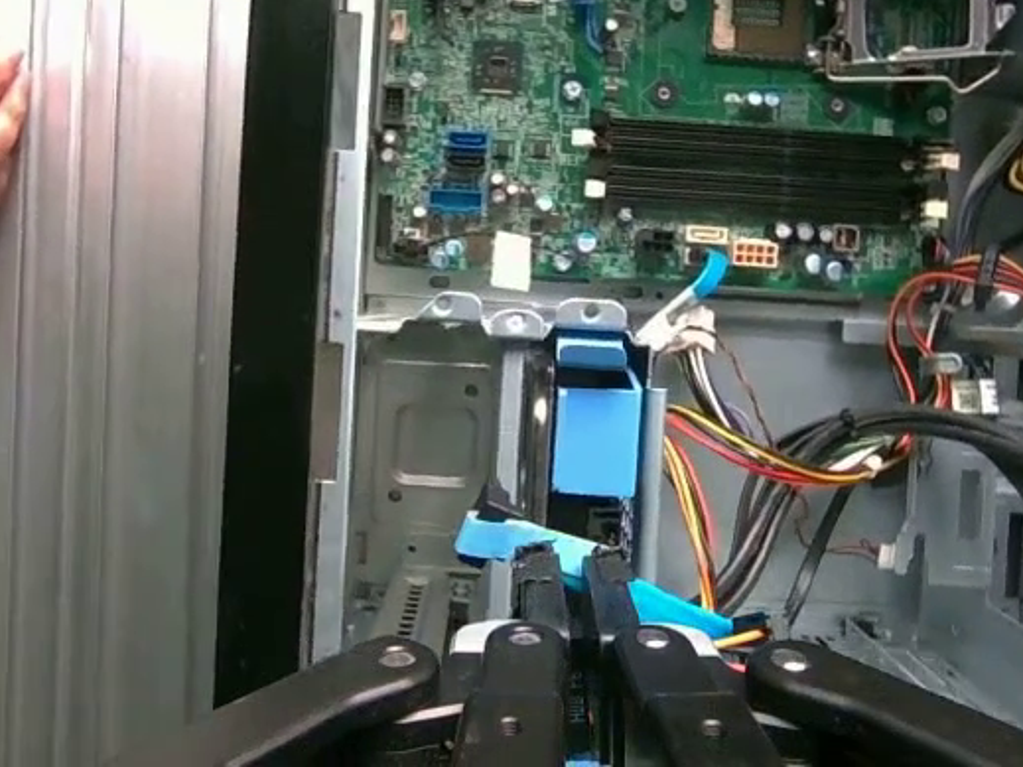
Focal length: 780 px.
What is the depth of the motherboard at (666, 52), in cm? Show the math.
Physical size ≈ 24.7 cm
Edges: (386, 46), (989, 61)
Apparent size = sqrt((989 - 386)^2 + (61 - 46)^2) = 603 px
Depth = focal length * physical size / apparent size = 780 * 24.7 / 603 = 32.0 cm
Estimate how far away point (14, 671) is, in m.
0.345
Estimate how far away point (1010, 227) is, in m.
0.345
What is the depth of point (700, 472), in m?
0.347
